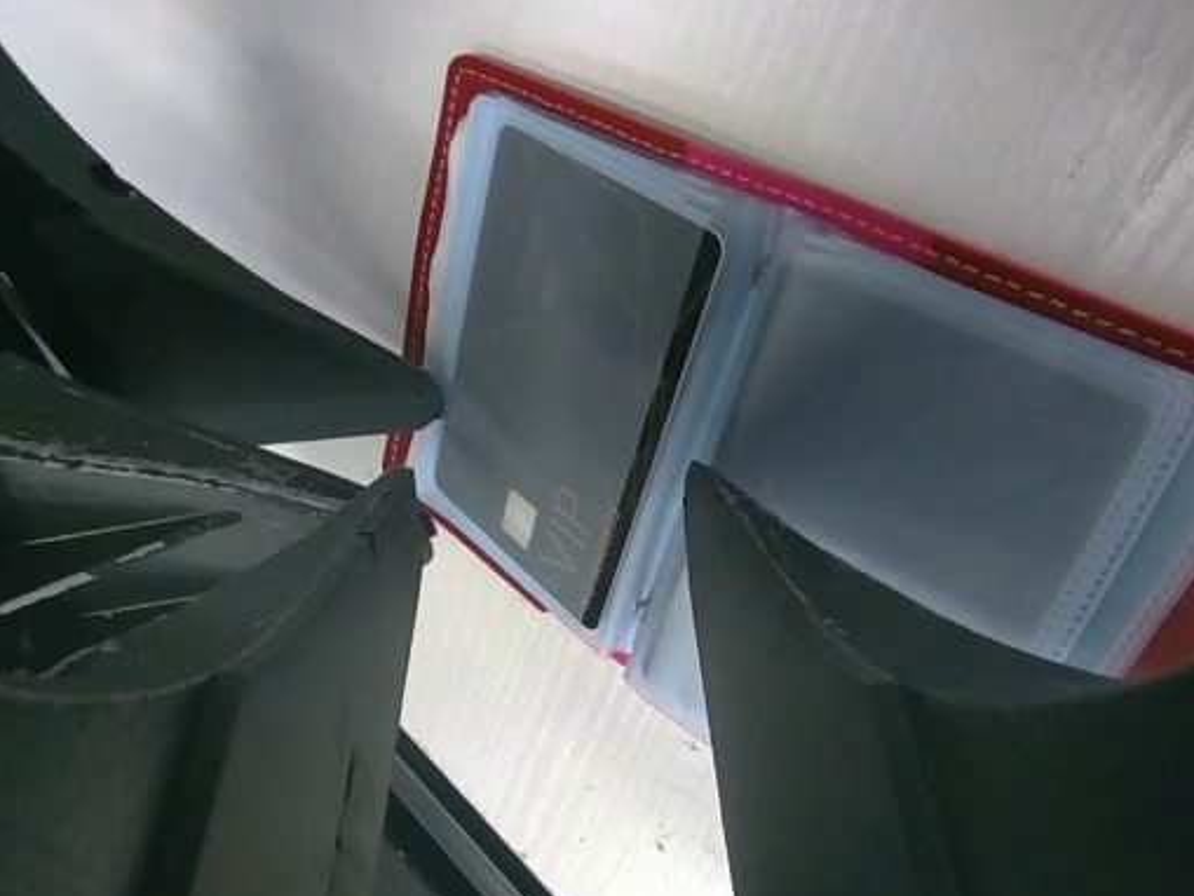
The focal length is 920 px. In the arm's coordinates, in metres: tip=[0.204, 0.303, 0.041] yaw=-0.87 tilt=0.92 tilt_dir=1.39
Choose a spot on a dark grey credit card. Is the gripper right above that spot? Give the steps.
Dark grey credit card: at (594, 277)
Going straight down, the gripper lands at: (638, 452)
Gap right in the image ≈ -0.010 m
Gap up in the image ≈ 0.031 m
Image right, in the arm's axes = (cos(yaw), sin(yaw)) = (cos(-0.87), sin(-0.87)) = (0.645, -0.764)
Image up, in the arm's axes = (-sin(yaw), cos(yaw)) = (0.764, 0.645)
Move = gap right × image right + gap up × image up = -0.010 × (0.645, -0.764) + 0.031 × (0.764, 0.645) = (0.017, 0.028) m
Target = tip + move = (0.204, 0.303) + (0.017, 0.028) = (0.221, 0.331) m
Length of the move = √(0.017² + 0.028²) = 0.033 m
Lined up (within 0.02 m)? 0.033 ≥ 0.02, so no
